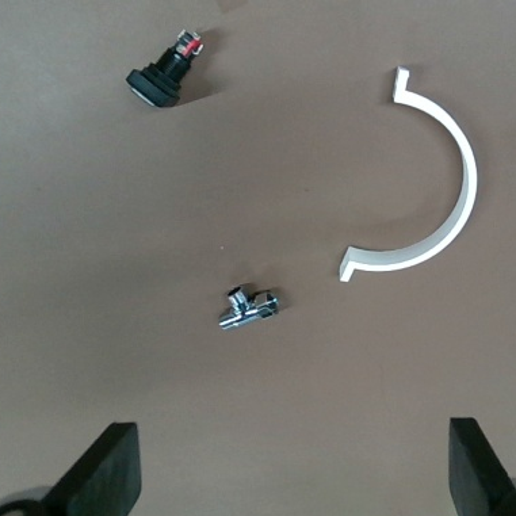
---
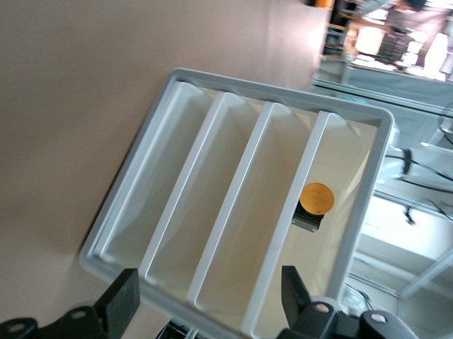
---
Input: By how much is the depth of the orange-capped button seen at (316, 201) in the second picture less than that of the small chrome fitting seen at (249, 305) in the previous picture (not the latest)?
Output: 7.9 inches
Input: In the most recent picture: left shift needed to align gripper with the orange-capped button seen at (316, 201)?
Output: no
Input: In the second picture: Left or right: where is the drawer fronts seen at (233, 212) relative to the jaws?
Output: right
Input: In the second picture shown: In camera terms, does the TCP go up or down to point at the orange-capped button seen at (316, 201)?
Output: up
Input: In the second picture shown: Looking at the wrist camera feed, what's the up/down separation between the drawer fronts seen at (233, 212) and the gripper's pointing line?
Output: 0.1 inches up
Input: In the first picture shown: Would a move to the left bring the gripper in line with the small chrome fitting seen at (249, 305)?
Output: yes
